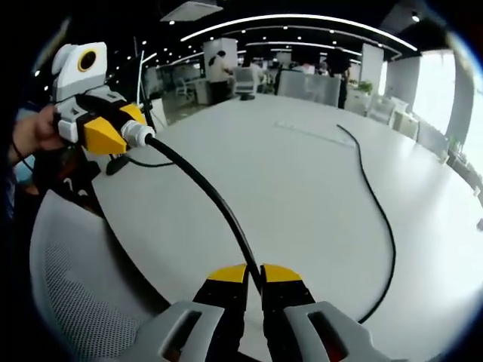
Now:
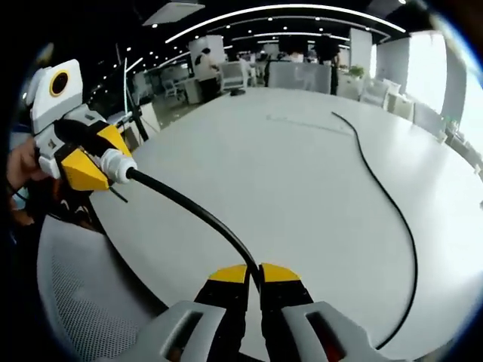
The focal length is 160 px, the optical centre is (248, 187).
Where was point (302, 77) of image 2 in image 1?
[311, 88]
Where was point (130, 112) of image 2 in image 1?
[141, 104]
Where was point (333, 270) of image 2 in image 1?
[325, 271]
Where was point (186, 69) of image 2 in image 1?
[198, 69]
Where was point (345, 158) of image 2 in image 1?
[345, 169]
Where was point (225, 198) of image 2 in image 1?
[227, 195]
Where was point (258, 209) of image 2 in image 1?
[258, 208]
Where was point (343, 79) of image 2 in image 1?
[352, 94]
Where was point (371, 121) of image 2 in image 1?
[375, 137]
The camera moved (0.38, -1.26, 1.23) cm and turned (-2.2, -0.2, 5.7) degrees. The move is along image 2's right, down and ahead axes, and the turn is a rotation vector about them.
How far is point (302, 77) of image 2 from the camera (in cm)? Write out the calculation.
In image 1: (311, 88)
Lens distortion: too large to triangulate
Estimated depth: about 86.8 cm
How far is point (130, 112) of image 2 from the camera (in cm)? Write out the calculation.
In image 1: (141, 104)
Lens distortion: too large to triangulate
Estimated depth: about 44.4 cm
